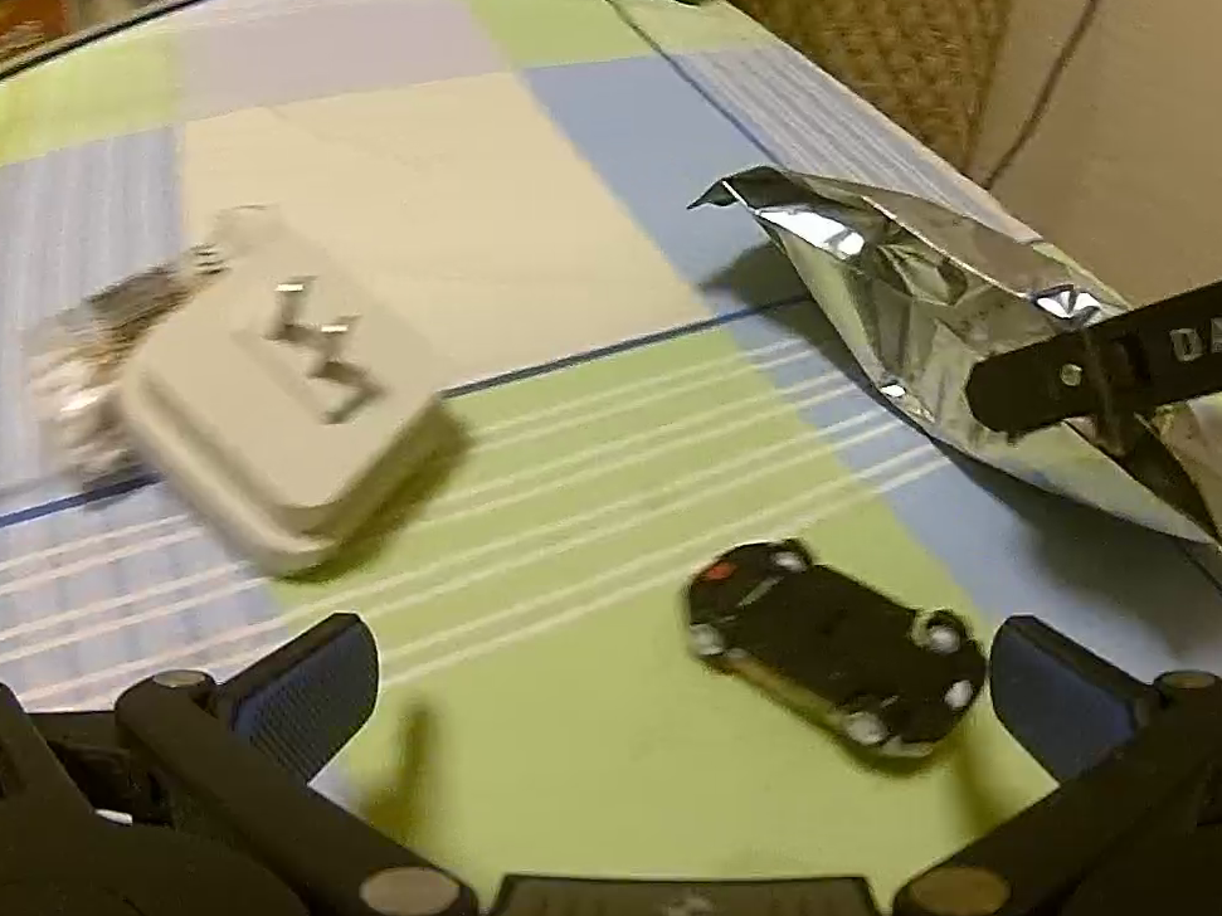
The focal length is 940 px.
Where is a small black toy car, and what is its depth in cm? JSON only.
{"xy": [837, 670], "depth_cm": 17.9}
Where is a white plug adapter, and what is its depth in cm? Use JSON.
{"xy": [288, 428], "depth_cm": 18.0}
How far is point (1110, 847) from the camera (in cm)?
6.4
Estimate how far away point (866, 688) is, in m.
0.175
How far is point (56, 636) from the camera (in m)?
0.165
